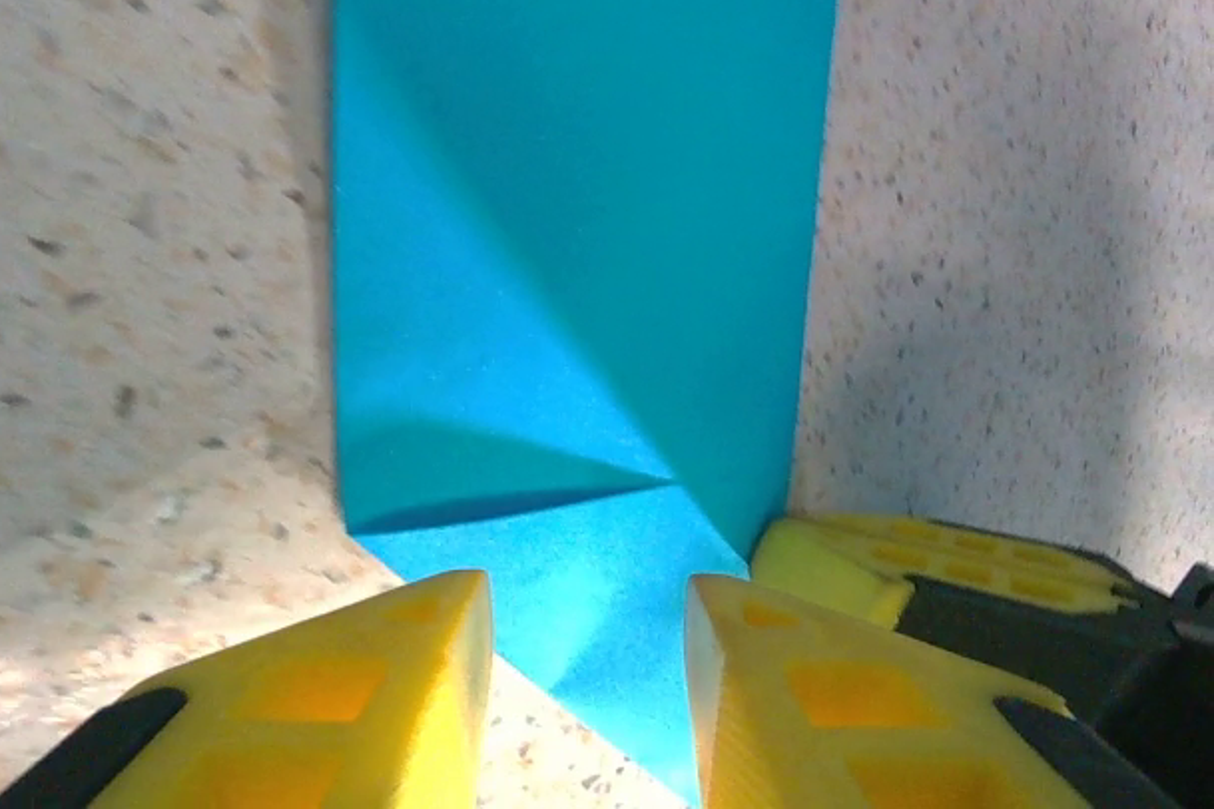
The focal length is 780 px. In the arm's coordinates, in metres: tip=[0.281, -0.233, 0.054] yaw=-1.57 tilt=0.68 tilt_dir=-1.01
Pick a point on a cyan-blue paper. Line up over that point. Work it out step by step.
Cyan-blue paper: at (583, 76)
Where the gripper would land: (441, 506)
Error right in the image ≈ 0.027 m
Error up in the image ≈ 0.072 m
Image right, in the arm's axes = (cos(yaw), sin(yaw)) = (cos(-1.57), sin(-1.57)) = (0.001, -1.000)
Image up, in the arm's axes = (-sin(yaw), cos(yaw)) = (1.000, 0.001)
Move = error right × image right + error up × image up = 0.027 × (0.001, -1.000) + 0.072 × (1.000, 0.001) = (0.072, -0.027) m
Goal = tip + move = (0.281, -0.233) + (0.072, -0.027) = (0.353, -0.260) m
Distance to move = √(0.072² + (-0.027)²) = 0.077 m
Lined up before the move (within 0.02 m)? 0.077 ≥ 0.02, so no
